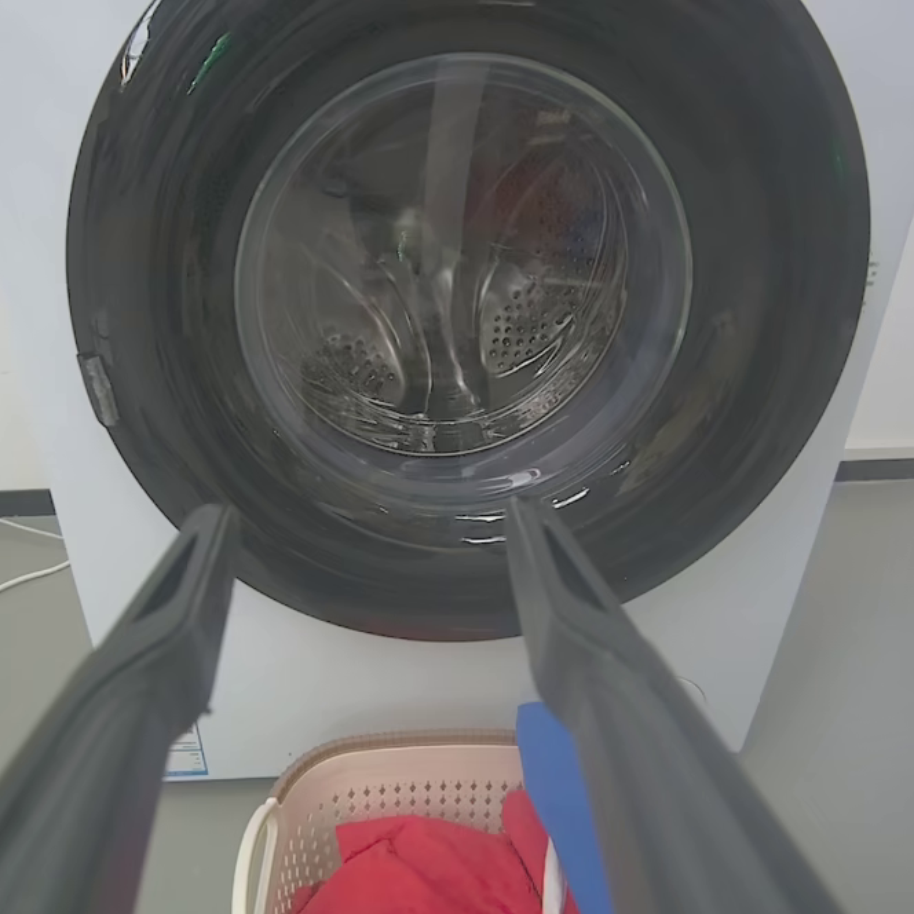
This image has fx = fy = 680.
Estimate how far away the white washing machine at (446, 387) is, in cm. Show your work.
Real span ≈ 59.7 cm
Endpoints: (28, 387), (859, 387)
Span in pixels = 859 − 28 = 831 px
Depth = focal length × real span / span in pixels = 680 × 59.7 / 831 = 48.9 cm
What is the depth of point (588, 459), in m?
0.52
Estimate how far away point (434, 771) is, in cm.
56.2
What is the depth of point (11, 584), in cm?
100.3
